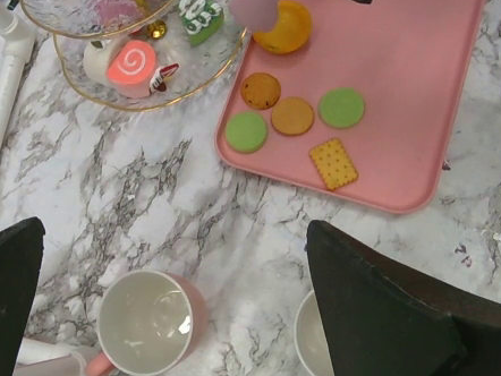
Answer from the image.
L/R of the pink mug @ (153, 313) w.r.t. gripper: Left
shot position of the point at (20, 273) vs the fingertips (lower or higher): Lower
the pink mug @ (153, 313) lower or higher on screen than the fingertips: Lower
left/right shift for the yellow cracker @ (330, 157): Right by 143 mm
